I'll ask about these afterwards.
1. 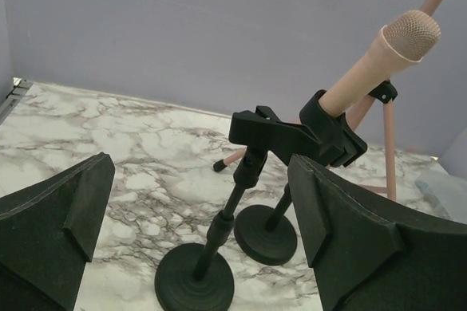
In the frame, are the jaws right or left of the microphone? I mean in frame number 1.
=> Left
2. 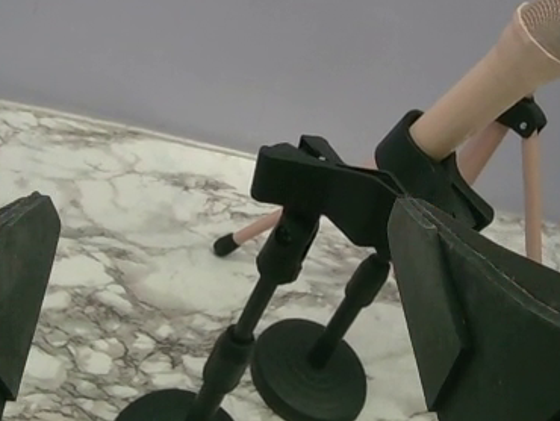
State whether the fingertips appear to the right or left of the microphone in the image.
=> Left
